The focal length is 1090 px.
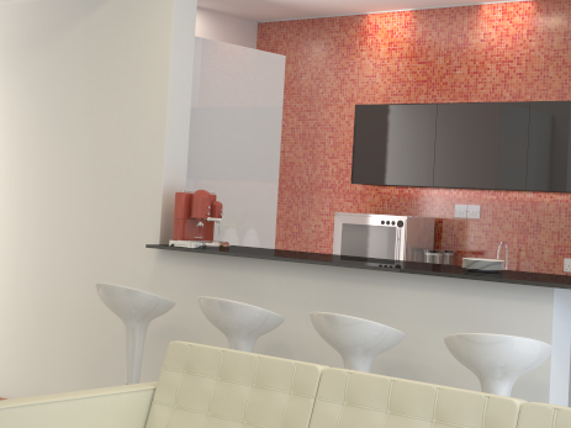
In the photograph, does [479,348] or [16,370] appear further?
[16,370]

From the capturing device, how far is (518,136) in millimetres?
8045

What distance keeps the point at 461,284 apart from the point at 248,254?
1.27 meters

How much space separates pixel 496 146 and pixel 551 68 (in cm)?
76

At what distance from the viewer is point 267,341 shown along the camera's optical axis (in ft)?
19.4

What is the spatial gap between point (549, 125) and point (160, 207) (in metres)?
3.06

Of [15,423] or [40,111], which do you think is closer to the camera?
[15,423]

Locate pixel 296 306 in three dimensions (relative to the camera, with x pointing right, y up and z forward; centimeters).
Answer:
(6, -49, 580)

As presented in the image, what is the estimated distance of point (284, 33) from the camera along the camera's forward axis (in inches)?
395

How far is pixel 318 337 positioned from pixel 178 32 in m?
2.08

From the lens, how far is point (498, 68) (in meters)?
8.56

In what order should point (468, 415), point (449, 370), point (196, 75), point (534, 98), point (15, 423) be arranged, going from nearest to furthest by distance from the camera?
point (468, 415) → point (15, 423) → point (449, 370) → point (196, 75) → point (534, 98)

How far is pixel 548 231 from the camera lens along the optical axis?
8.25 m

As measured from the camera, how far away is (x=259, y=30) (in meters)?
10.2

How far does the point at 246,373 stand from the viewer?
4.10 m

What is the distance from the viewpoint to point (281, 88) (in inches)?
296

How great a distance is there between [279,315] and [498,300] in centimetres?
110

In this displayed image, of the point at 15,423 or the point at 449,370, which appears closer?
the point at 15,423

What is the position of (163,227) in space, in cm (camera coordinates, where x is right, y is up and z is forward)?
(-72, -8, 651)

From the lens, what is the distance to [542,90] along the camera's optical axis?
27.3 ft

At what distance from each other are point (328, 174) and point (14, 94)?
124 inches

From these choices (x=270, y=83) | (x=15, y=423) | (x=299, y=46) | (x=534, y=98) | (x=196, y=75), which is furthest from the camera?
(x=299, y=46)

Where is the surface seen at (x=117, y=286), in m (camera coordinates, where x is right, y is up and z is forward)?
(-0.89, -0.38, 5.87)
